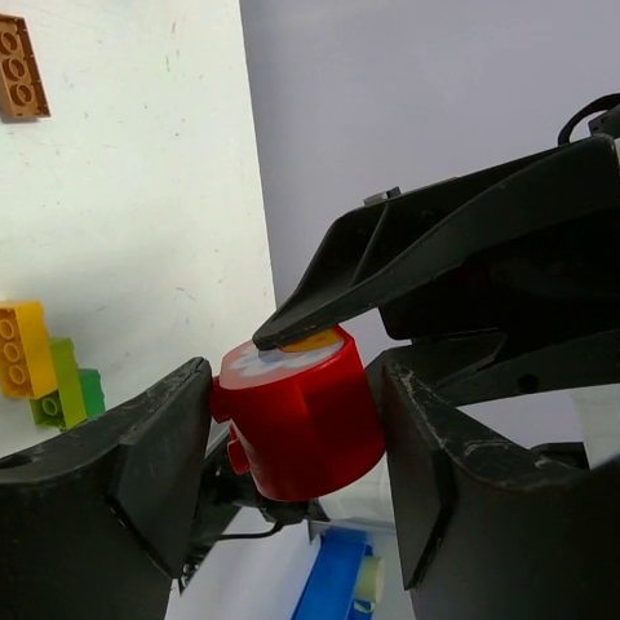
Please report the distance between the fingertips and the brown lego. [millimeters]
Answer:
Approx. 339 millimeters
